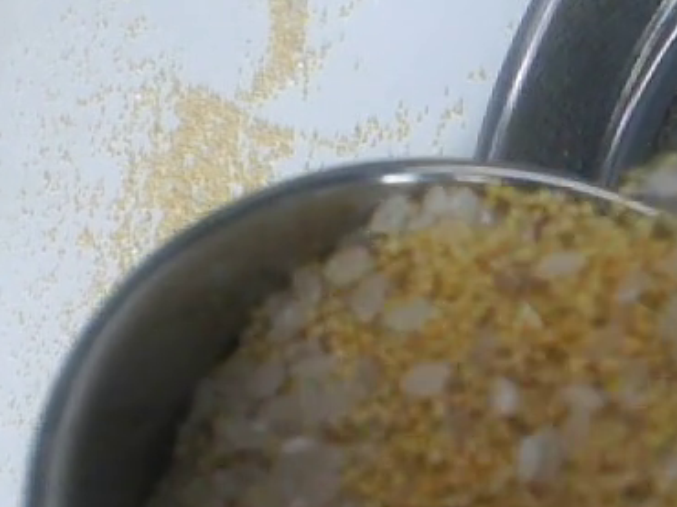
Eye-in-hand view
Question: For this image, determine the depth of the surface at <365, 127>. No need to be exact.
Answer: Close to 11 inches.

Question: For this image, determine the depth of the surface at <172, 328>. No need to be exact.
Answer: Close to 4 inches.

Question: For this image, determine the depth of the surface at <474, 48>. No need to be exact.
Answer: Close to 10 inches.

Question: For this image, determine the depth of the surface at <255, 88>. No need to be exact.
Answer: Close to 13 inches.

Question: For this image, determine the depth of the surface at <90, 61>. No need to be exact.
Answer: Close to 17 inches.

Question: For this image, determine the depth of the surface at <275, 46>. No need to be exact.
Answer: Close to 13 inches.

